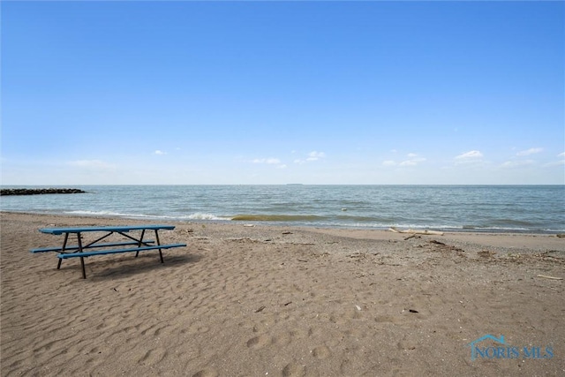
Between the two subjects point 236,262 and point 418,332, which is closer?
point 418,332

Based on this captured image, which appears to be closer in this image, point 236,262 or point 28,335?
point 28,335

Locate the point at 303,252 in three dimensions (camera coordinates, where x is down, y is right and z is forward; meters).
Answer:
(1.95, 0.63, 8.49)

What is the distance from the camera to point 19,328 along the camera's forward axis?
387 centimetres

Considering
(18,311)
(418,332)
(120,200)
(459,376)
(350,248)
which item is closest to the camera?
(459,376)

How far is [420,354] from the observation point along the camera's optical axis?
3.24 meters

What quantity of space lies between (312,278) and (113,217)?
20069 millimetres

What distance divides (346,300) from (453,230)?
1320cm

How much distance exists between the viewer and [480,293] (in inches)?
198

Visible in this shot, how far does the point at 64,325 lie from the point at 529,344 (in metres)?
6.13

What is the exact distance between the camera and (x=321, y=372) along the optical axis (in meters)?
2.96

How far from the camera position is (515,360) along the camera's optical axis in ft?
10.4

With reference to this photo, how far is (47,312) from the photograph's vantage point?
14.3 ft

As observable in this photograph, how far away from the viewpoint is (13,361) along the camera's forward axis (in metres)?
3.15

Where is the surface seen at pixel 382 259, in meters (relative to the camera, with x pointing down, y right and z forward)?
(1.98, 2.81, 7.87)

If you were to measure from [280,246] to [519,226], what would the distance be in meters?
16.2

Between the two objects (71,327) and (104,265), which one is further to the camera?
(104,265)

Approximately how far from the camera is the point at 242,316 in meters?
4.17

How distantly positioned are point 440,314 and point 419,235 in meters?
9.43

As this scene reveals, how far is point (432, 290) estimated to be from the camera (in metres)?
5.18

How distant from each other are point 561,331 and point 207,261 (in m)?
6.74

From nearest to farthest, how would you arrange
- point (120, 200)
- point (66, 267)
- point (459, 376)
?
point (459, 376)
point (66, 267)
point (120, 200)

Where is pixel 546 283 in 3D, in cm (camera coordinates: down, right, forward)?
(189, 523, 557)
